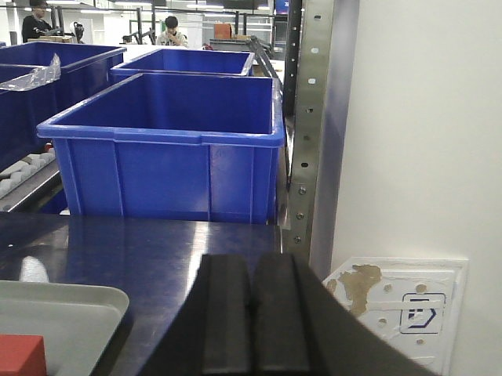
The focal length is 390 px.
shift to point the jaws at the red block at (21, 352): 14.9 cm to the left; 13.1 cm down.
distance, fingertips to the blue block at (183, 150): 44.1 cm.
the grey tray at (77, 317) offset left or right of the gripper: 14.9 cm to the left.
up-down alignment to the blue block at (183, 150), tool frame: 9.3 cm down.
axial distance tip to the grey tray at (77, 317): 17.7 cm.
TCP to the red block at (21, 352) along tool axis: 10.1 cm.
